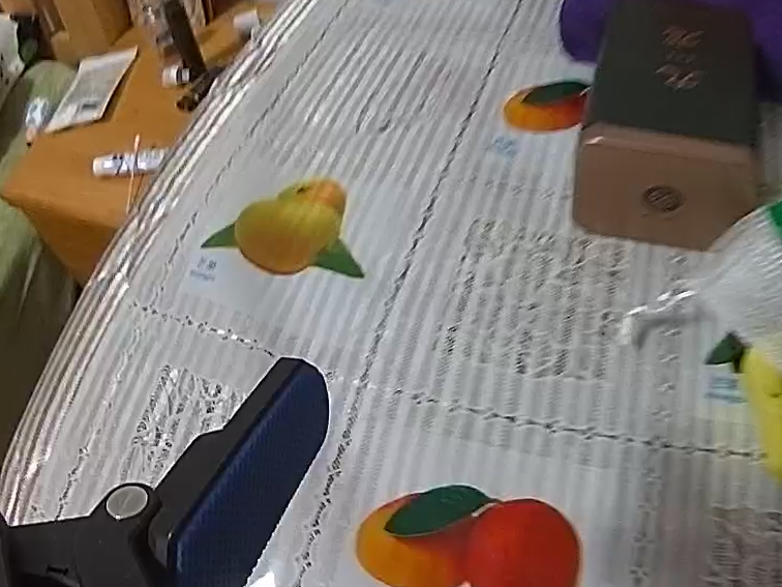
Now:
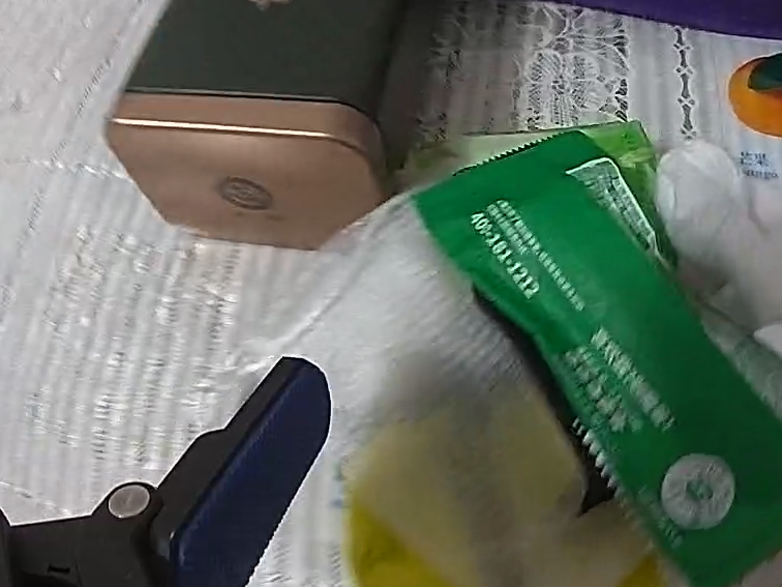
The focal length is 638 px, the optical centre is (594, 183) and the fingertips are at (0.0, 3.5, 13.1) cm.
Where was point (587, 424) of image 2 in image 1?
out of view
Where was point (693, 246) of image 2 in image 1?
out of view
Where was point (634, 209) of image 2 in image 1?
out of view
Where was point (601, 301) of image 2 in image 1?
out of view
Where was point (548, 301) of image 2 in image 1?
out of view
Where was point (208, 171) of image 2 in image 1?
[645, 180]
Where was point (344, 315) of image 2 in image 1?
[742, 268]
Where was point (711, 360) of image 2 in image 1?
out of view
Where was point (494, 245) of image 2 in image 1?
out of view
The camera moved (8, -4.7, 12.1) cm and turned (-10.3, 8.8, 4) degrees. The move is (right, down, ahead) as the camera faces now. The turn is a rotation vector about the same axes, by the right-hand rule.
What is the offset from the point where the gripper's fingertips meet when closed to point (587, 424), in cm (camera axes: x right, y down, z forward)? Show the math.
Same point in image 1: out of view, so can't triangulate
Estimated depth ≈ 13.8 cm
Right of the camera ≈ -0.2 cm
Down from the camera ≈ 5.5 cm
From the fingertips = (right, down, depth) - fingertips = (-0.2, 5.5, 13.8) - (0.0, 3.5, 13.1) = (-0.2, 2.0, 0.7) cm
Between the fingers? no
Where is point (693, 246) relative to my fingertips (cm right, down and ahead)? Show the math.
Same point in image 1: out of view, so can't triangulate
Estimated depth ≈ 16.5 cm
Right of the camera = (x - centre x) * depth / focal length = (693 - 594) * 16.5 / 638 = 2.6 cm
Down from the camera = (y - centre y) * depth / focal length = (246 - 183) * 16.5 / 638 = 1.6 cm
From the fingertips = (right, down, depth) - fingertips = (2.6, 1.6, 16.5) - (0.0, 3.5, 13.1) = (2.6, -1.9, 3.4) cm
Between the fingers? no
